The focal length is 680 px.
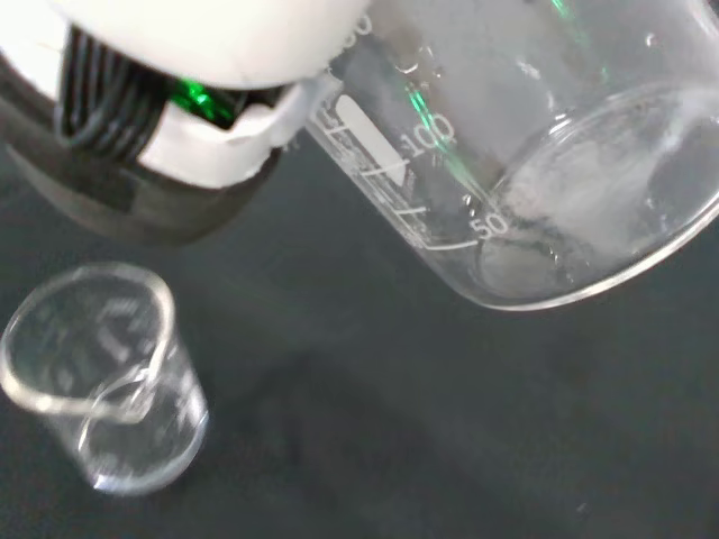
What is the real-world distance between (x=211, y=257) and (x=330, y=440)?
0.15 metres

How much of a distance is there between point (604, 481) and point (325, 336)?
16.8 cm

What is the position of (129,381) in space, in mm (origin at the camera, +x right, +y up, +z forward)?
(-128, -61, 380)

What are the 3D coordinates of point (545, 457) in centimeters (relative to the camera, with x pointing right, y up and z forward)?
(9.5, -9.8, 35.9)

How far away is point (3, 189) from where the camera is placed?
47.2 cm

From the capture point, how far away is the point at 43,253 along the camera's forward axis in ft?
1.44

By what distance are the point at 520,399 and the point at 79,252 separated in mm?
286

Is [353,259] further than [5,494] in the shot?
Yes

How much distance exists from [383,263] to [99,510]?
21.1cm

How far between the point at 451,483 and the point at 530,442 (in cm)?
4.9

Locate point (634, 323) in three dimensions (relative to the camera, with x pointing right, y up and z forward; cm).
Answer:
(16.1, -3.2, 41.0)

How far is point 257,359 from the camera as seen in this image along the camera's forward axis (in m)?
0.39

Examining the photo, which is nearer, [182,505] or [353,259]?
[182,505]

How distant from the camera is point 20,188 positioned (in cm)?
47.2

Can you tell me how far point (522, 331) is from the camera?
40.6cm

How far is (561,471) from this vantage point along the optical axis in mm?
355

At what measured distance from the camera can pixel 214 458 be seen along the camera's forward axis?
357 millimetres

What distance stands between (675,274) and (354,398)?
0.715 ft

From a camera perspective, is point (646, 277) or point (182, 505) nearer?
point (182, 505)

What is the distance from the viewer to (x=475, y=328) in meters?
0.41

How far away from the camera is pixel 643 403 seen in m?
0.38
